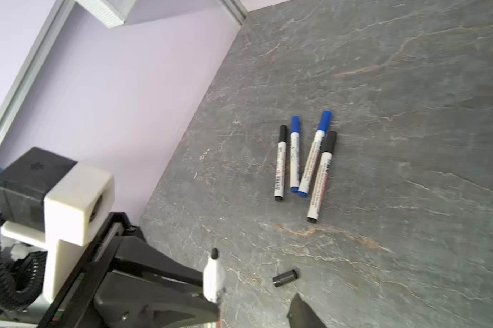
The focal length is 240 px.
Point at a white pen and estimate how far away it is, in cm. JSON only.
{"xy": [325, 120], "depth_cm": 39.1}
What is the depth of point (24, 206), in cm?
11.5
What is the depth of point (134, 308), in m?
0.155
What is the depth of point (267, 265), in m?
0.383
